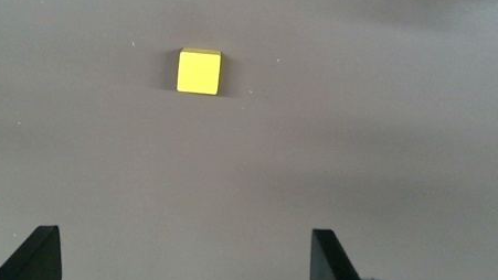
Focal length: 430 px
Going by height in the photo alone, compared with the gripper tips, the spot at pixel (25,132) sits higher.
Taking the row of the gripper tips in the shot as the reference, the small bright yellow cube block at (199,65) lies above it.
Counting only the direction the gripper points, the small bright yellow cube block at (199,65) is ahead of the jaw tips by 364 mm.
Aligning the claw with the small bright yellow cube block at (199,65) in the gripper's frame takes 9 mm to the left and 41 mm up.
